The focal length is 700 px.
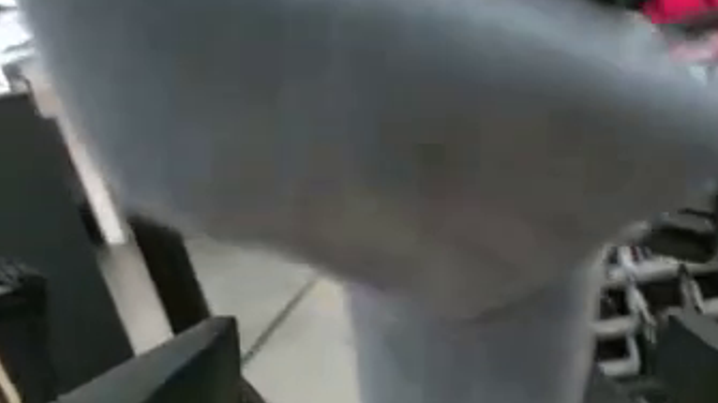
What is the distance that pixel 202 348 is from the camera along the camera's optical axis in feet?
0.29

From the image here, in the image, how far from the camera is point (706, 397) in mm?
89

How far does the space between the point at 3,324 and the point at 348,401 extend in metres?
2.48

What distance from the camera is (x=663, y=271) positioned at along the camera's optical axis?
91.45 inches

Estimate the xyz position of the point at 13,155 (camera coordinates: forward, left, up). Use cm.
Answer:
(298.9, 147.7, 19.6)

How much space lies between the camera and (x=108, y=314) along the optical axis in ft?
10.29

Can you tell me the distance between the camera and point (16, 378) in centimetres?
81.3

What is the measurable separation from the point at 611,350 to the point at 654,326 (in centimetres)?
17.8

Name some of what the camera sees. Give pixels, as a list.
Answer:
- hat [399,157]

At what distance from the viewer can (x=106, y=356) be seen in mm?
3020

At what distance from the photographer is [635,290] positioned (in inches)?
92.41

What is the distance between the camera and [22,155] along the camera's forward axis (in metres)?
3.04

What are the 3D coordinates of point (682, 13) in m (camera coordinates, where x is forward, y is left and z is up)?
(2.164, -1.034, 0.597)
